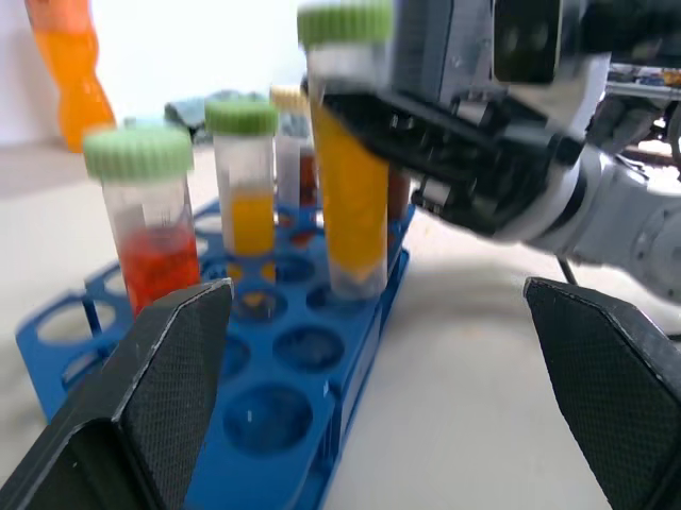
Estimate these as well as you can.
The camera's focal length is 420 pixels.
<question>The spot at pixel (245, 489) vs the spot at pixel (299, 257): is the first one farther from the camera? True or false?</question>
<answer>False</answer>
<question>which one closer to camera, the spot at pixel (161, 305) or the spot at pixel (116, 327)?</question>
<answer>The spot at pixel (161, 305)</answer>
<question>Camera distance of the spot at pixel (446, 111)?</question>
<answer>0.16 meters</answer>
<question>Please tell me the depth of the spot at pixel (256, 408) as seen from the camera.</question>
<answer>0.14 meters</answer>
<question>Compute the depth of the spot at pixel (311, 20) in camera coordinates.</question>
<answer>0.15 meters</answer>
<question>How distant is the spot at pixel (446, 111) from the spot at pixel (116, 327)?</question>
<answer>0.16 meters</answer>
